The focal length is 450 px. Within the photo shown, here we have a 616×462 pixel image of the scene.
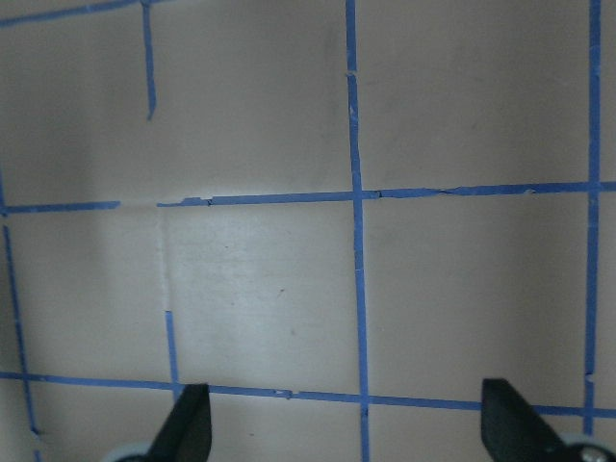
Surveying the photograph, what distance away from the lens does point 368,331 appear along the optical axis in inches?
20.38

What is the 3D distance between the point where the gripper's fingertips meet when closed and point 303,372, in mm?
398

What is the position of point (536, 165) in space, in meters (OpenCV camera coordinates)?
(0.231, -0.067, 0.457)

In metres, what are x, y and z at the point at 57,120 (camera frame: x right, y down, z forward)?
(-0.324, -0.141, 0.572)

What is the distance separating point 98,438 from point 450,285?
20.56 inches

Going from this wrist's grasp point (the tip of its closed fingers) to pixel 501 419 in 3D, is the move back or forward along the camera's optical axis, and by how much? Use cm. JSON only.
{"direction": "back", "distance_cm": 3.1}

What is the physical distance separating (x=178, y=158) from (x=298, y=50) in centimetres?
19.0

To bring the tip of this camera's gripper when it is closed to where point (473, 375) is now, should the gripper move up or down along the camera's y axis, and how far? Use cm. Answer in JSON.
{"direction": "down", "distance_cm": 10.3}

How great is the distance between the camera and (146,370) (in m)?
0.590

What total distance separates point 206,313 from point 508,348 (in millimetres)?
354

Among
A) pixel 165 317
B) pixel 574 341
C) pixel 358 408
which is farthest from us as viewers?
pixel 165 317

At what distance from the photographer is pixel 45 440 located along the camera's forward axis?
2.115 feet

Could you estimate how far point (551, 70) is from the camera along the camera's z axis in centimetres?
44.3

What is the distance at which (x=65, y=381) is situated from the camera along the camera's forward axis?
0.622 meters

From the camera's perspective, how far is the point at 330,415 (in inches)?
21.28

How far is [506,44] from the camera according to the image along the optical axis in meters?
0.449

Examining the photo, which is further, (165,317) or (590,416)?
(165,317)

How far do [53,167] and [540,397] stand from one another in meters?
0.649

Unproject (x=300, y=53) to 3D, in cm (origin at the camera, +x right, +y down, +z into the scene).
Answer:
(-1.0, -19.6, 49.5)

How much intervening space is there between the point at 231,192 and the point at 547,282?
1.187 ft

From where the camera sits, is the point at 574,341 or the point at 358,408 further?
the point at 358,408

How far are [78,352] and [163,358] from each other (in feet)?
0.423

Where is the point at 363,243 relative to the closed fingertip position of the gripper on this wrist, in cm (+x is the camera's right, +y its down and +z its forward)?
(4.9, -4.3, 34.6)

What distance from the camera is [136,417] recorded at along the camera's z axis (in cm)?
60.4

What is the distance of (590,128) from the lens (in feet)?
1.450

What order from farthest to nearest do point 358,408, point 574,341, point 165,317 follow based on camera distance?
point 165,317 > point 358,408 > point 574,341

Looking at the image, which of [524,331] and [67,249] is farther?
[67,249]
